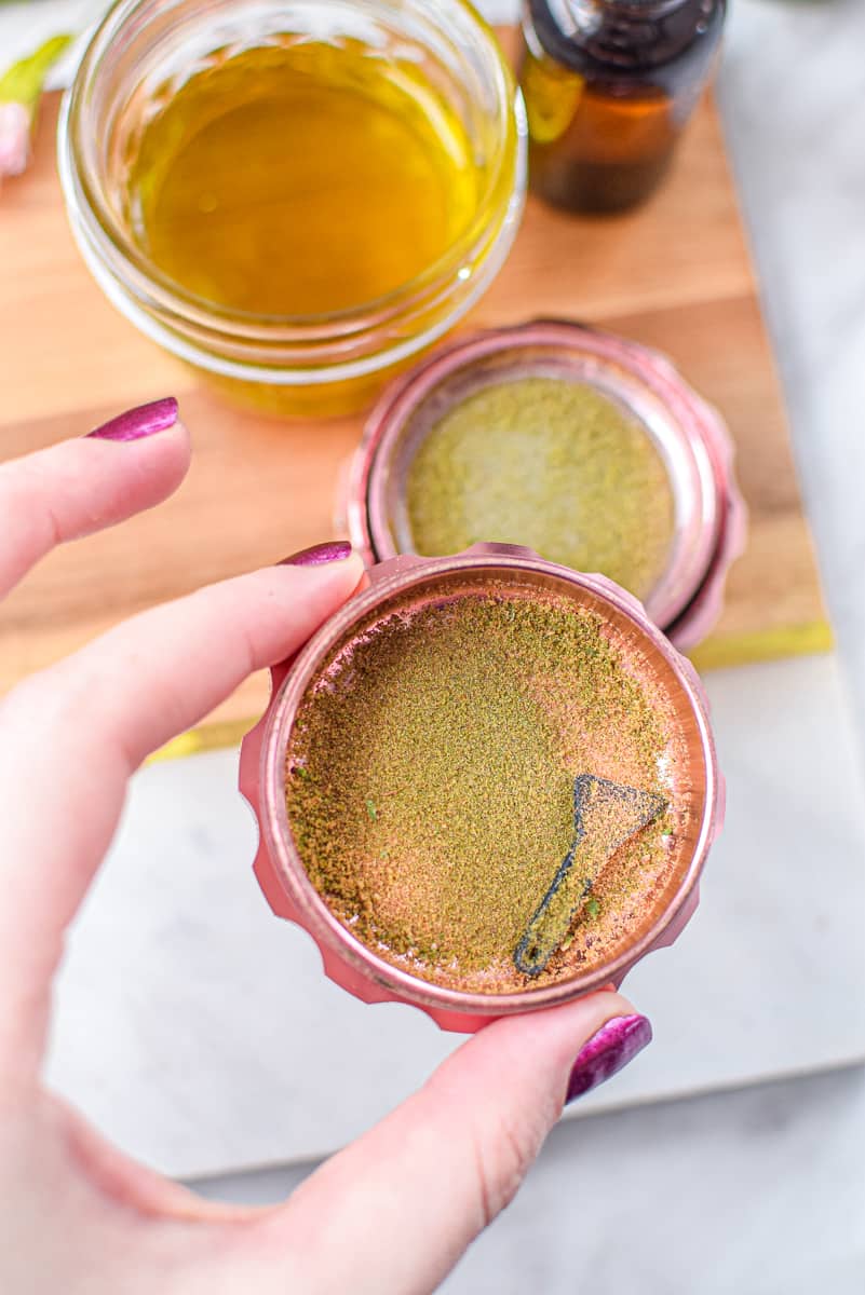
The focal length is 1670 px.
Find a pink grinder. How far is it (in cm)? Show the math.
Location: (427, 590)
Edge pixels: (286, 917), (667, 641)
Size in the image = sqrt((667 - 286)^2 + (917 - 641)^2) = 470 px
Actual size ≈ 6.1 cm
Distance from the camera = focal length * actual size / size in the image = 1670 * 6.1 / 470 = 21.7 cm
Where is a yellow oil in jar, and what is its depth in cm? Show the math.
Location: (300, 180)
Edge pixels: (130, 201), (472, 160)
Size in the image = sqrt((472 - 130)^2 + (201 - 160)^2) = 344 px
Actual size ≈ 5.4 cm
Distance from the camera = focal length * actual size / size in the image = 1670 * 5.4 / 344 = 26.2 cm
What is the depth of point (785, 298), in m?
0.309
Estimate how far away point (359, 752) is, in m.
0.217
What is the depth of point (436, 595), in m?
0.222
